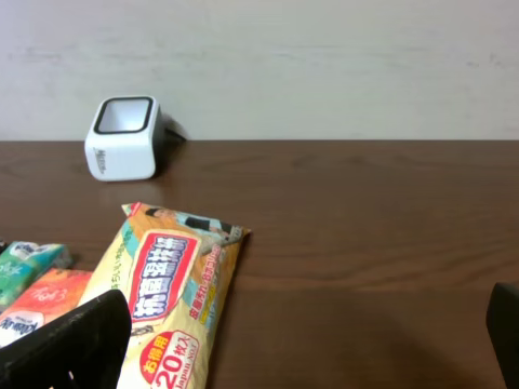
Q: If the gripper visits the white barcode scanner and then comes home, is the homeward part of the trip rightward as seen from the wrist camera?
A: Yes.
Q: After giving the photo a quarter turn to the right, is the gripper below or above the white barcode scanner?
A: Below.
